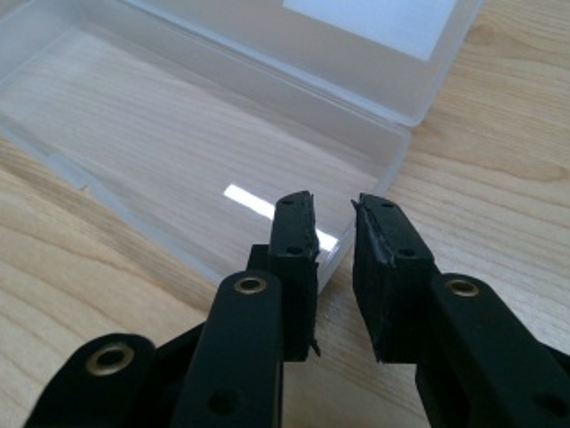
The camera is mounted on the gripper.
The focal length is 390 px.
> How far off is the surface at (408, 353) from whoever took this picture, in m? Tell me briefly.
In camera coordinates, the surface at (408, 353) has a depth of 0.079 meters.
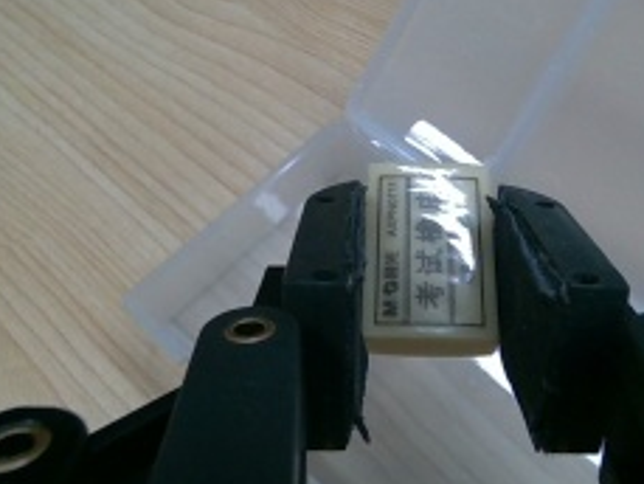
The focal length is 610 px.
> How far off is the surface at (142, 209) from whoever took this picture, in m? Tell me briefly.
In camera coordinates, the surface at (142, 209) has a depth of 0.175 meters.
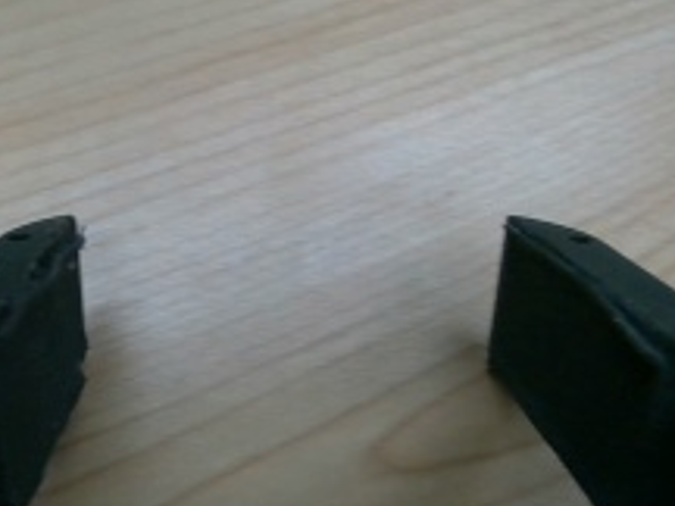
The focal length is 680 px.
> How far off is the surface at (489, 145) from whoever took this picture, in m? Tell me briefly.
In camera coordinates, the surface at (489, 145) has a depth of 0.131 meters.
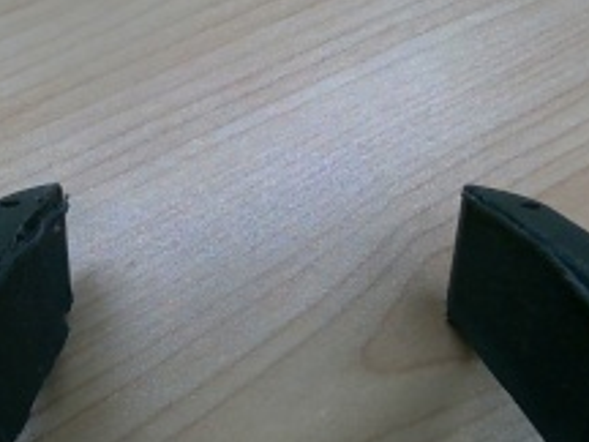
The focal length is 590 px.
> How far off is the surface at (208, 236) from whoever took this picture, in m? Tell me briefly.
In camera coordinates, the surface at (208, 236) has a depth of 0.112 meters.
